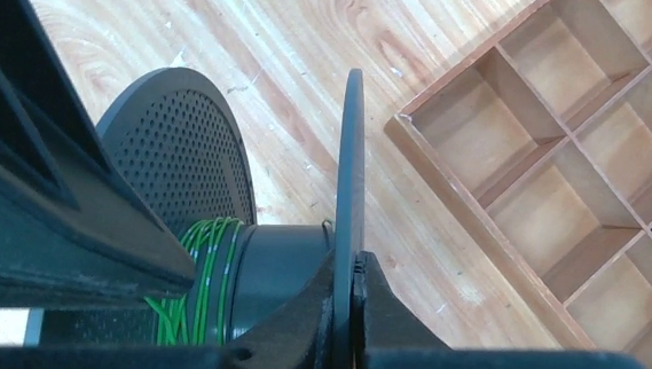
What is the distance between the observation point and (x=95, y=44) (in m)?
0.37

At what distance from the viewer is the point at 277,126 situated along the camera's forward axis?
0.37 meters

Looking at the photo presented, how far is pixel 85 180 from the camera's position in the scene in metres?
0.09

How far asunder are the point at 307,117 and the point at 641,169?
268 millimetres

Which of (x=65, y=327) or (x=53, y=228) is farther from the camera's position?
(x=65, y=327)

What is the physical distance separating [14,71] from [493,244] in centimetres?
29.9

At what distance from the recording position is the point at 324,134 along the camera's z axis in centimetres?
36.9

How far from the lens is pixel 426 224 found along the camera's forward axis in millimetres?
366

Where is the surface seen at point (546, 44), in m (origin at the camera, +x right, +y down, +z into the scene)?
(0.175, -0.111, 0.378)

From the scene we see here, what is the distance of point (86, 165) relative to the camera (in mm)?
97

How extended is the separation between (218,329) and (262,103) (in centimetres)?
23.7

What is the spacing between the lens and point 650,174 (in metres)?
0.37

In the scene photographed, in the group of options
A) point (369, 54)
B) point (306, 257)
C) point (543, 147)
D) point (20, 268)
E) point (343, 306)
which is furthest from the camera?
point (369, 54)

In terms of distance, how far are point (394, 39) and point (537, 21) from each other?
11.6cm

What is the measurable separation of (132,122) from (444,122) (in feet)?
0.88

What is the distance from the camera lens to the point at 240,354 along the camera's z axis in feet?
0.24

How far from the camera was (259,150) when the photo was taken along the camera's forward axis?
1.203 feet

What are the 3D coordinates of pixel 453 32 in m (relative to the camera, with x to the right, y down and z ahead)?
(0.100, -0.118, 0.380)

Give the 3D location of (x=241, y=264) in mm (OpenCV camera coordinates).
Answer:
(-28, 27, 171)

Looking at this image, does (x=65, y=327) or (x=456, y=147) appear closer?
(x=65, y=327)

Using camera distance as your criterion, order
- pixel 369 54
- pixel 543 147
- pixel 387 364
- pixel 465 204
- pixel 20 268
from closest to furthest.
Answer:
pixel 387 364 → pixel 20 268 → pixel 465 204 → pixel 543 147 → pixel 369 54

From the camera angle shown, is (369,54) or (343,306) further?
(369,54)

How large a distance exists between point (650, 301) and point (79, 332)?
1.318 ft
